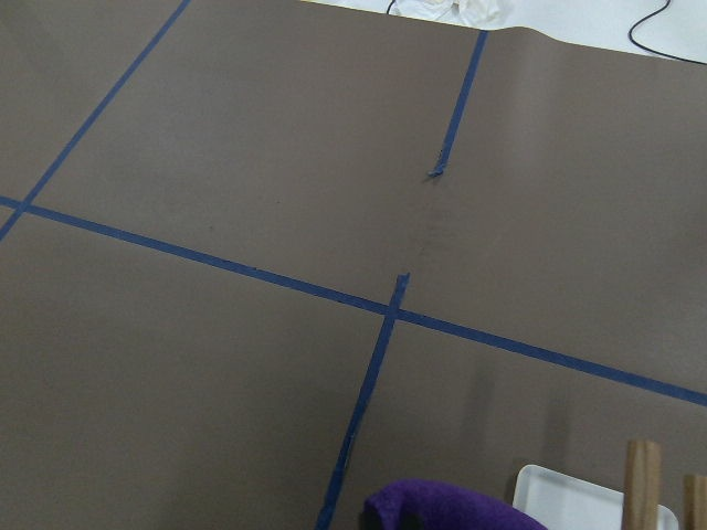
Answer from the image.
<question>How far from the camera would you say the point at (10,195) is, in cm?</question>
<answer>54.4 cm</answer>
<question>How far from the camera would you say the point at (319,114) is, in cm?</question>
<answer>57.6 cm</answer>
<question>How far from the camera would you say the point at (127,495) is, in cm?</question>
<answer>39.0 cm</answer>
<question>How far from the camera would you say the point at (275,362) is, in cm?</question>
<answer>43.5 cm</answer>
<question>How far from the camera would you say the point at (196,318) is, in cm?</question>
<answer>46.0 cm</answer>
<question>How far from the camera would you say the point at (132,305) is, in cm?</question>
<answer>47.0 cm</answer>
